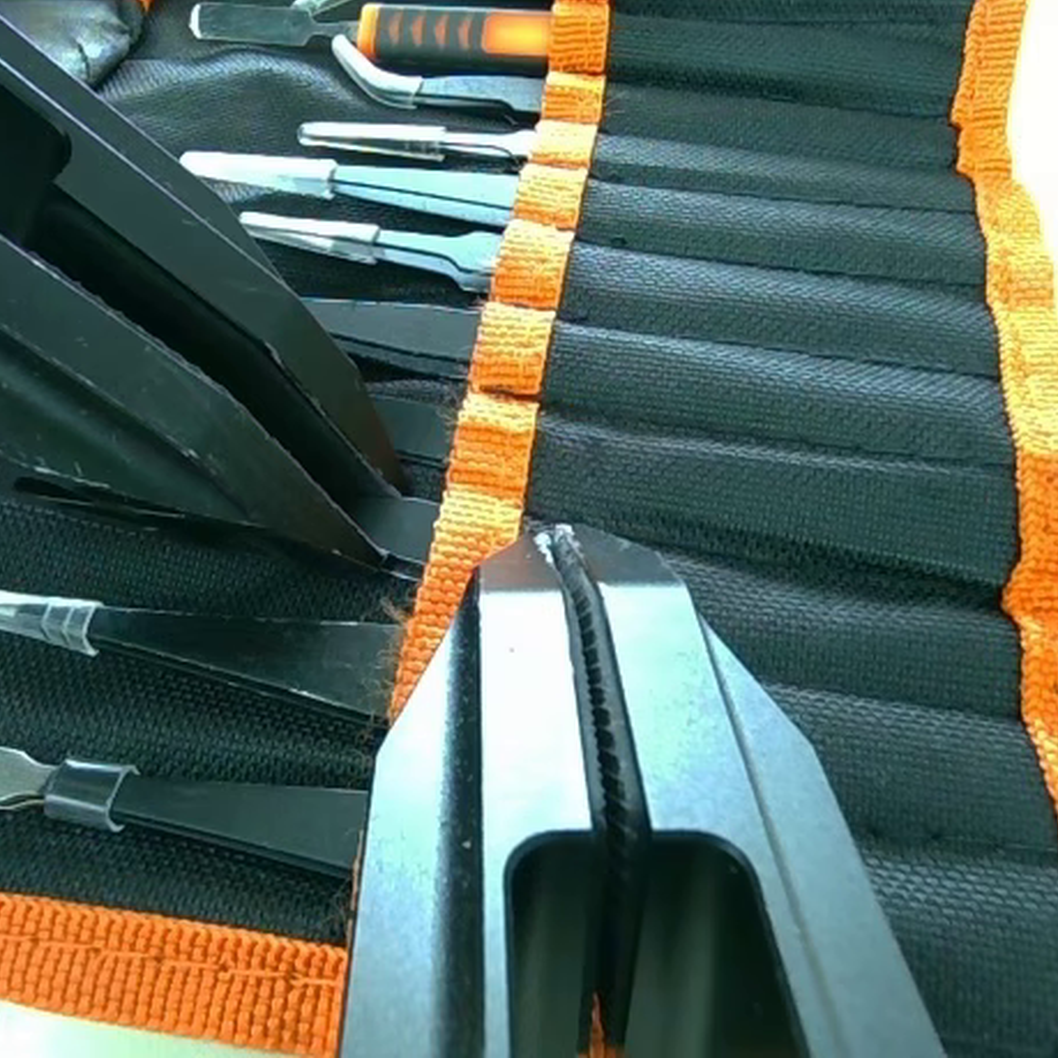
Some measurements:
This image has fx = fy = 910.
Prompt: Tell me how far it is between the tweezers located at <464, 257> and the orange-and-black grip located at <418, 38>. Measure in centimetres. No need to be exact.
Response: 5

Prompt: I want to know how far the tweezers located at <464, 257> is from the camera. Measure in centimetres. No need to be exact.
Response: 13

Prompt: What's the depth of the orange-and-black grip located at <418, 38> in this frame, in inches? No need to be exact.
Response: 6

